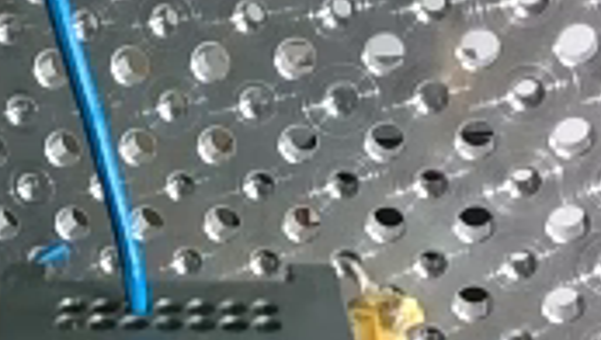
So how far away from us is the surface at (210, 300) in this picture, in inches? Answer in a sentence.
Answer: The surface at (210, 300) lies at roughly 5.0 in from the camera.
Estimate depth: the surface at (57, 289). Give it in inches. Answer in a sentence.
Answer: In camera coordinates, the surface at (57, 289) has a depth of 5.0 in.
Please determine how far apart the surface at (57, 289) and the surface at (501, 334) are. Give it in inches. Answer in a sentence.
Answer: In the real scene, the surface at (57, 289) and the surface at (501, 334) are separated by 6.2 in, point to point.
